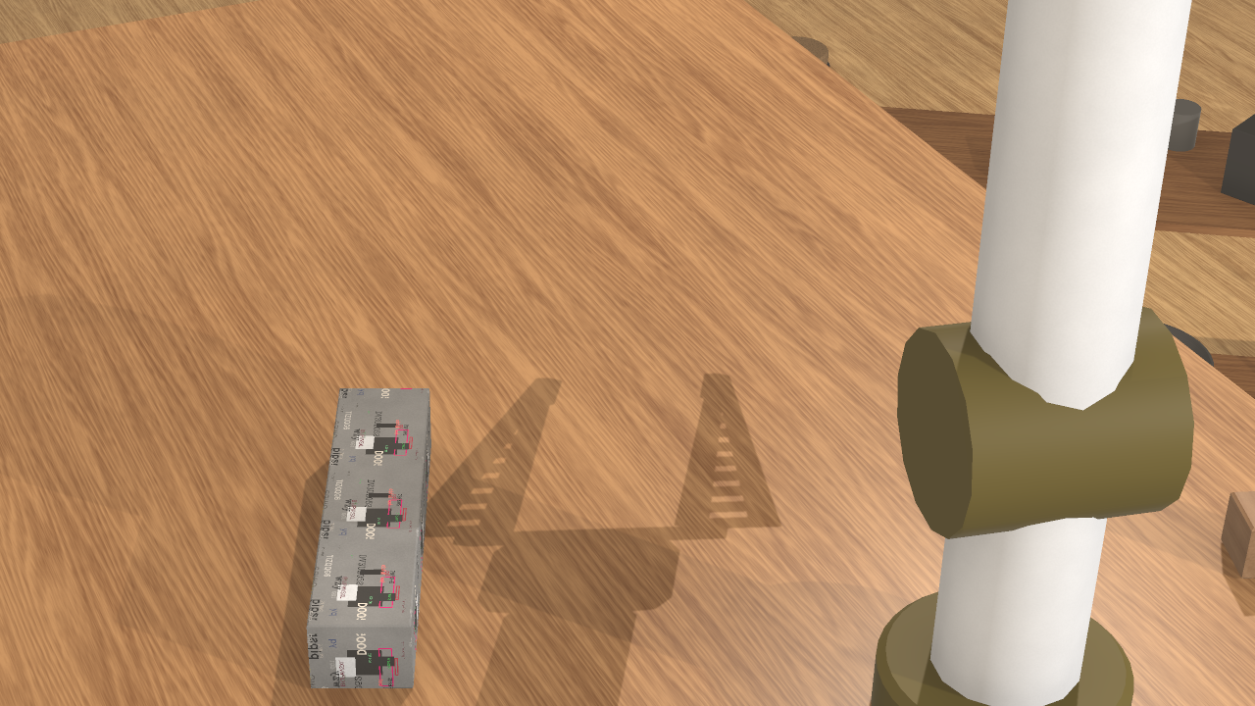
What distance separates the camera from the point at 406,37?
62.63 inches

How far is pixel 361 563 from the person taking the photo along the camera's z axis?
3.361 ft

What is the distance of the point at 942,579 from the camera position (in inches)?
37.50

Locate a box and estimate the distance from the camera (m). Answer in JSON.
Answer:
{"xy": [372, 541], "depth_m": 1.038}

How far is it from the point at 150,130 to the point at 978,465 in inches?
30.31

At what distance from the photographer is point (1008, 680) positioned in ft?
3.100

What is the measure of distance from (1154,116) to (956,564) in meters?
0.220

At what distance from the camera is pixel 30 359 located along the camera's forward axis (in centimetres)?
122.9

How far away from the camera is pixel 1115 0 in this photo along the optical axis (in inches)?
30.75

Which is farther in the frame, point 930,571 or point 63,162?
point 63,162

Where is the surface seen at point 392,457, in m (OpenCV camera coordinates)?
(-0.115, 0.051, 1.095)

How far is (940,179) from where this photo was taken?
4.686 ft

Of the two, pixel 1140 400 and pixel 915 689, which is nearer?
pixel 1140 400

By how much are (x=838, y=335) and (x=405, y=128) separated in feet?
1.188

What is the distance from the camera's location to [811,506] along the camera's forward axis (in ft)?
3.711

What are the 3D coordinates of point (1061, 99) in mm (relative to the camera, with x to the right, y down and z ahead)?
(156, -91, 805)

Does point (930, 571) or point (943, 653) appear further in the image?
point (930, 571)

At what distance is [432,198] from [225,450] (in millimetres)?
288
